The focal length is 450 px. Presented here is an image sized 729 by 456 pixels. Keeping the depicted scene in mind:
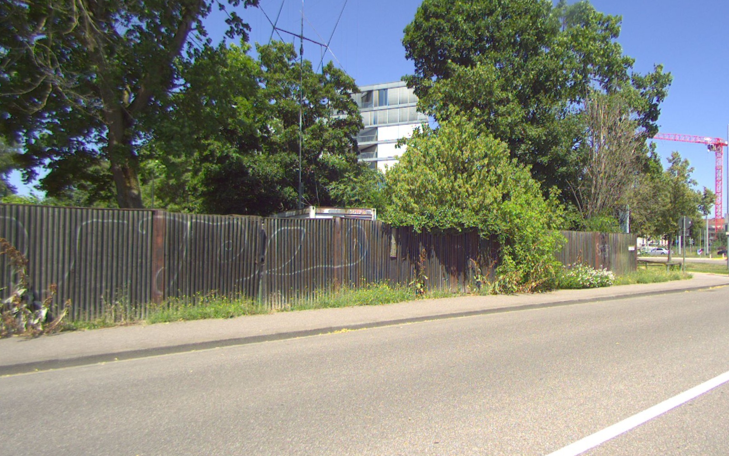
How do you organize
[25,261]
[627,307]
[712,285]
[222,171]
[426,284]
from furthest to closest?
[222,171]
[712,285]
[426,284]
[627,307]
[25,261]

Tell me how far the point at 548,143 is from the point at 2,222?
20.4m

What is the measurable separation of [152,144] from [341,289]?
318 inches

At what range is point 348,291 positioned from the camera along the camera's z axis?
10.9 m

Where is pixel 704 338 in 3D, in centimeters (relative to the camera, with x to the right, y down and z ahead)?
(552, 172, 693)

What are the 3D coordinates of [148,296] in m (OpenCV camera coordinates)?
(-4.13, 1.28, 8.88)

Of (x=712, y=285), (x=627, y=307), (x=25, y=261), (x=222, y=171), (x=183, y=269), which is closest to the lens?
(x=25, y=261)

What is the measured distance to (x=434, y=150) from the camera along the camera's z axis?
18.8m

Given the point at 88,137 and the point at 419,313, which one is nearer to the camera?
the point at 419,313

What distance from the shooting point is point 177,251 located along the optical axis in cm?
915

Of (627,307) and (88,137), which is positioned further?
(88,137)

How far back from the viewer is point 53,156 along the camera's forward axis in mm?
17873

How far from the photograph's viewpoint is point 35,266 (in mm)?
8009

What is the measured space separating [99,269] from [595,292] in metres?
12.7

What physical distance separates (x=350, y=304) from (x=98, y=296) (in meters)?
4.93

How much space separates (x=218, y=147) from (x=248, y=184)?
303 cm

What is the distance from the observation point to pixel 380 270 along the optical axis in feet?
38.9

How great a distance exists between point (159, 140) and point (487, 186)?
11224 mm

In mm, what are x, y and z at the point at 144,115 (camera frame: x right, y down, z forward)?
(-7481, -3694, 15931)

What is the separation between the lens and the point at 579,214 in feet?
75.6

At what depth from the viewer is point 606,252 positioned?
59.7ft

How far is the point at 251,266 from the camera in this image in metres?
9.94

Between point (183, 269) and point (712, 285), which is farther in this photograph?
point (712, 285)
